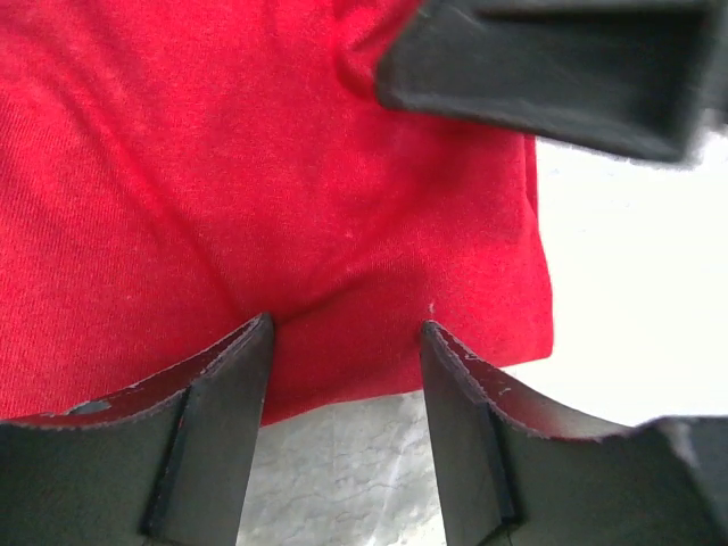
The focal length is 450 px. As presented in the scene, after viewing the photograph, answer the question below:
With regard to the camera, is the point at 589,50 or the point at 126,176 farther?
the point at 126,176

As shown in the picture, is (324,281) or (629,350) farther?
(629,350)

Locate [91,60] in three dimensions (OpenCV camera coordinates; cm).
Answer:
(-7.8, -6.2, 12.6)

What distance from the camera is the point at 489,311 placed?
172 millimetres

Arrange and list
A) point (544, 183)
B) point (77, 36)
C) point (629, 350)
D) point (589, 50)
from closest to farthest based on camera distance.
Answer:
point (589, 50) < point (77, 36) < point (544, 183) < point (629, 350)

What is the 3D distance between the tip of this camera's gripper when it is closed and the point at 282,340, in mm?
22

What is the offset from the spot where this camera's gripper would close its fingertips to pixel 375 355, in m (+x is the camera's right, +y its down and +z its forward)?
(0.011, 0.010, 0.008)

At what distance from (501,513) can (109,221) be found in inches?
4.98

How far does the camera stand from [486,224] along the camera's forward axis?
0.553ft

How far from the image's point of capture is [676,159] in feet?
0.237

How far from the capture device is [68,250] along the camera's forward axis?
0.127 meters

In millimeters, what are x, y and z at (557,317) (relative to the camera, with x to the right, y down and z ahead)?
(96, 21, 219)

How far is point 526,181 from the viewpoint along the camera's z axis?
191 mm

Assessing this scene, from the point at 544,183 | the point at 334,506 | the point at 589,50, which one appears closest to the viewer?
the point at 589,50

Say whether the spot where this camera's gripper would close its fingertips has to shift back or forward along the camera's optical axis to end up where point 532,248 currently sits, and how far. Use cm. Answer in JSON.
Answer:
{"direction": "forward", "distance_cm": 3.4}

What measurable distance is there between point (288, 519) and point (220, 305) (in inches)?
3.28

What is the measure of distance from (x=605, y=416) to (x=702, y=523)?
23.5cm

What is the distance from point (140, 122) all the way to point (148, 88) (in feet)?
0.034

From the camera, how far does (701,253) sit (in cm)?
27.0

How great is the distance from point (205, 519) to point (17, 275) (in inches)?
3.46

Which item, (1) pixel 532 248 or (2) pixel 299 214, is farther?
(1) pixel 532 248

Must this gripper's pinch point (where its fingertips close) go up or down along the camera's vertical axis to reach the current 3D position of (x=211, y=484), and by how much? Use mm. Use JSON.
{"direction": "down", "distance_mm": 26}

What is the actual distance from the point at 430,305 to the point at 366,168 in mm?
54

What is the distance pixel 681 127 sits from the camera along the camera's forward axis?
0.071 m

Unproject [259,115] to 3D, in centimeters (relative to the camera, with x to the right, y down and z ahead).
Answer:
(-3.3, -5.2, 14.5)

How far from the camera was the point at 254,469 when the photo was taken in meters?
0.156

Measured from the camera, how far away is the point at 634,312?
0.243 metres
